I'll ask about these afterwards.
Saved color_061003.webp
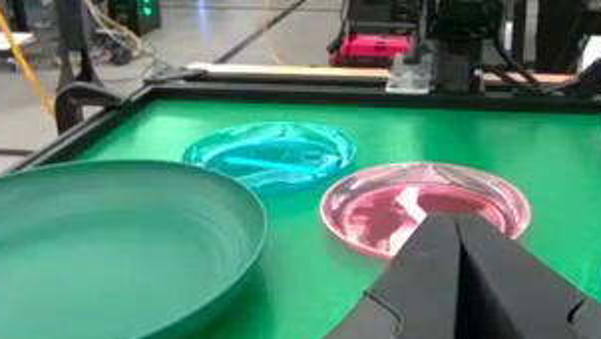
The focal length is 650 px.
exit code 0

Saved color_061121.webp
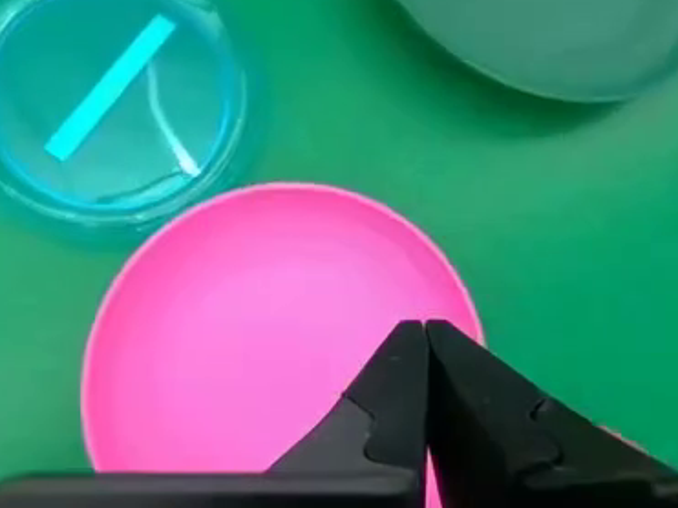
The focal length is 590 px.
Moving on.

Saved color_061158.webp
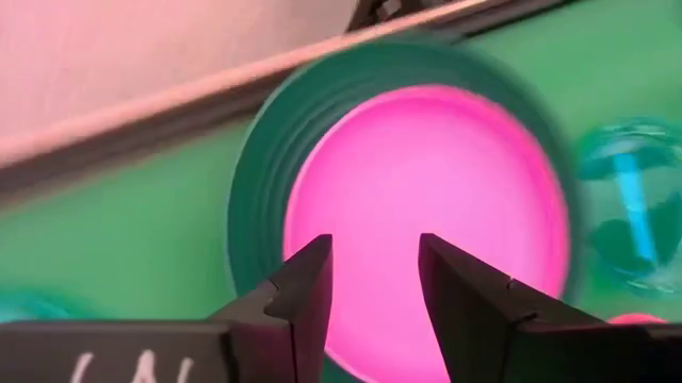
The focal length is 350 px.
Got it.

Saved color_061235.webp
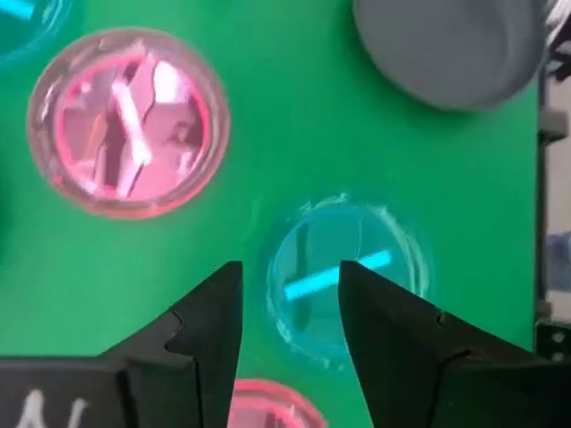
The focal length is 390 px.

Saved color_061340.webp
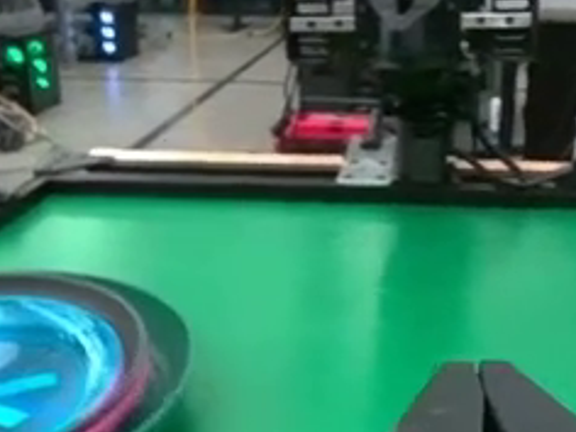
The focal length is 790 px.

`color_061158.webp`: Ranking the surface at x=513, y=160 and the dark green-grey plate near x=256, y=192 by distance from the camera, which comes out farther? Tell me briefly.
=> Farther: the surface at x=513, y=160
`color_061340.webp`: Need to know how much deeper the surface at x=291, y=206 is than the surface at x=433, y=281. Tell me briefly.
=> 0.178 m more distance.
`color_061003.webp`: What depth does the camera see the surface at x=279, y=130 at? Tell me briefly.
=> Somewhere near 0.658 m.
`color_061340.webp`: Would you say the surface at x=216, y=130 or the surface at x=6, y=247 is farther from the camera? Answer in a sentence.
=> My answer is the surface at x=216, y=130.
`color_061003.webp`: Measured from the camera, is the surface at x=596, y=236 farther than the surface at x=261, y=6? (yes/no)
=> No.
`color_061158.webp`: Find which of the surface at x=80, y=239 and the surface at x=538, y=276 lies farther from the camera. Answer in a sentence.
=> That's the surface at x=538, y=276.
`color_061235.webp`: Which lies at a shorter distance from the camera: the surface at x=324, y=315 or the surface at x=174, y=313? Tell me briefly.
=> Should be the surface at x=174, y=313.
